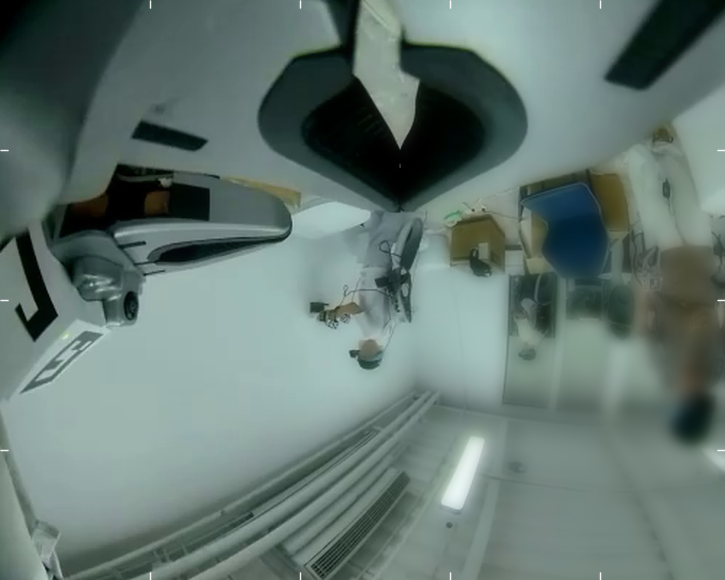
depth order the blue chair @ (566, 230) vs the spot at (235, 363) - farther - the spot at (235, 363)
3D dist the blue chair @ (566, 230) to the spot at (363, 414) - 9.2 feet
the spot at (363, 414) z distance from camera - 8.3 feet
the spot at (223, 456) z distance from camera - 4.2 feet
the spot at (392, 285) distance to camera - 5.7 feet
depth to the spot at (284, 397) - 5.8 feet
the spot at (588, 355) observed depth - 7.0 feet
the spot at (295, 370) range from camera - 6.2 feet
